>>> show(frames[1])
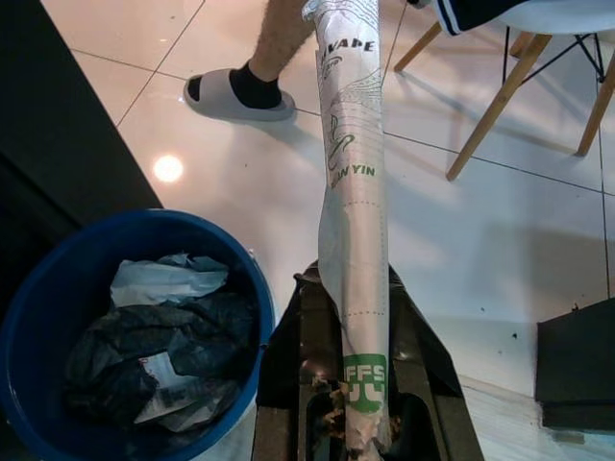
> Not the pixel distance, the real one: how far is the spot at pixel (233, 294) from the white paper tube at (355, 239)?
53 cm
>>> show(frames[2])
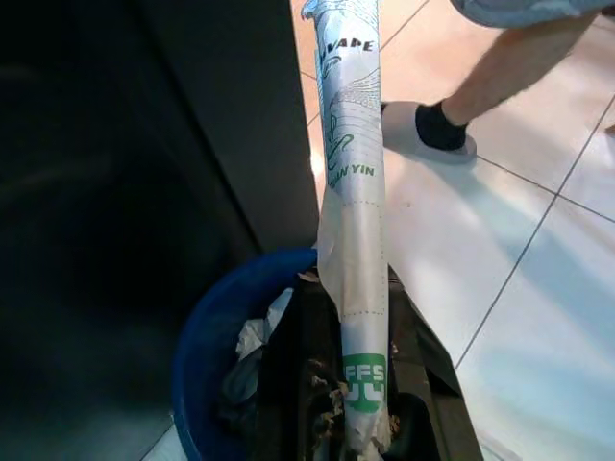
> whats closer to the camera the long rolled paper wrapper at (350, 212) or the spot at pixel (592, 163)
the long rolled paper wrapper at (350, 212)
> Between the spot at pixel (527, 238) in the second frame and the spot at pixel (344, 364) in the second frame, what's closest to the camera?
the spot at pixel (344, 364) in the second frame
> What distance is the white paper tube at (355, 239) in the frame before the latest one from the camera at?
7 cm
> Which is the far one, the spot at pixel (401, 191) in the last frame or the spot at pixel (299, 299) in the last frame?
the spot at pixel (401, 191) in the last frame
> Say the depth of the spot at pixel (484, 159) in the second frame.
85 cm
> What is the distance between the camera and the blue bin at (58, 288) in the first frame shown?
49 cm
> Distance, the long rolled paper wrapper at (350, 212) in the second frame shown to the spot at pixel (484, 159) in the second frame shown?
88 cm
